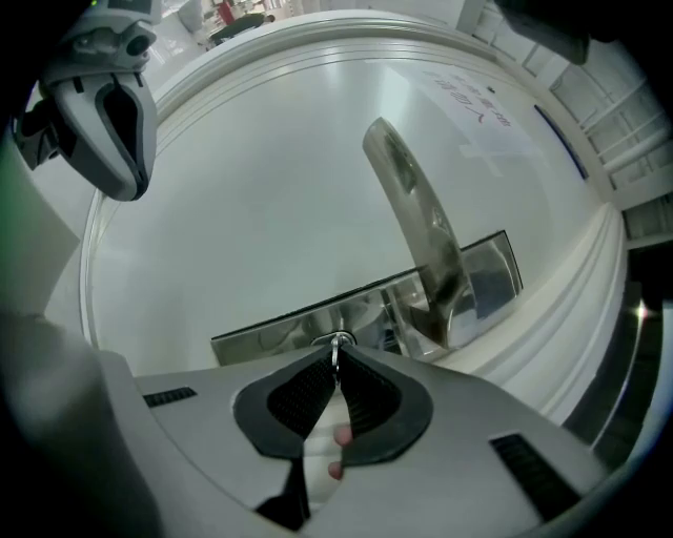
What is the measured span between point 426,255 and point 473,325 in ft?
0.15

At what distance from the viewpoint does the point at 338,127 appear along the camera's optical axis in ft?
0.51

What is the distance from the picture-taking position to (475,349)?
105 millimetres

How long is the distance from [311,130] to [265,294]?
0.20 meters

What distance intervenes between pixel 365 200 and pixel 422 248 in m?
0.09

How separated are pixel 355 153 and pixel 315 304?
160mm

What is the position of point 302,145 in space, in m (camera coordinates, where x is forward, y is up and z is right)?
(0.155, 0.144, -0.042)

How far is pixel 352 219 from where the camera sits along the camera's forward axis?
0.14 metres

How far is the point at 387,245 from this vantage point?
13.5 cm

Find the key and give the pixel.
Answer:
(338, 344)

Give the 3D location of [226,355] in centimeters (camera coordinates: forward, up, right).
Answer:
(13.1, -9.1, -11.6)

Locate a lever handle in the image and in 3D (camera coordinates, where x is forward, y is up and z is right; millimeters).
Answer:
[415, 221], at (71, 23, 38)

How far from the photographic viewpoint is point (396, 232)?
13.5 cm

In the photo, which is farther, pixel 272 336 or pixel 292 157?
pixel 292 157

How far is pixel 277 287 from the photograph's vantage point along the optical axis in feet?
0.46

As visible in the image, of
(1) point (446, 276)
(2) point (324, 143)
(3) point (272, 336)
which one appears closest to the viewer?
(1) point (446, 276)

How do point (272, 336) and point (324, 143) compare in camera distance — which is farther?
point (324, 143)

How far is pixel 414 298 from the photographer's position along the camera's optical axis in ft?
0.38

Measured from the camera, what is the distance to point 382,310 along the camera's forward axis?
0.12m
